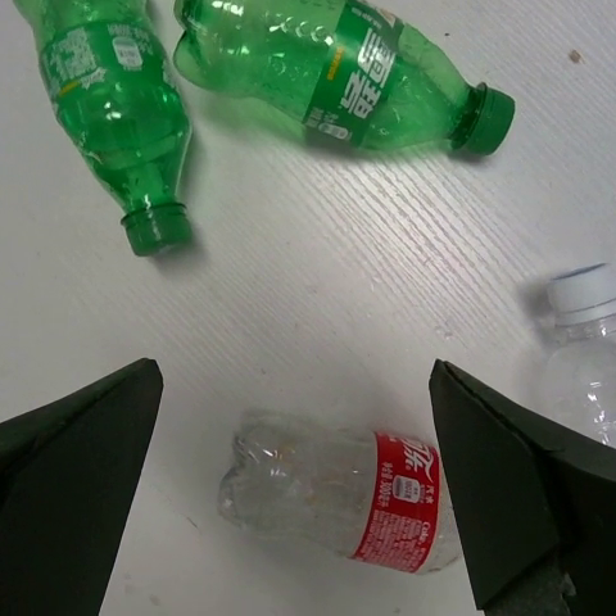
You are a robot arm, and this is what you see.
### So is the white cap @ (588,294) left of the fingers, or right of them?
Right

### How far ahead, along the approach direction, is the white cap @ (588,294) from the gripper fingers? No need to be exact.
6 cm

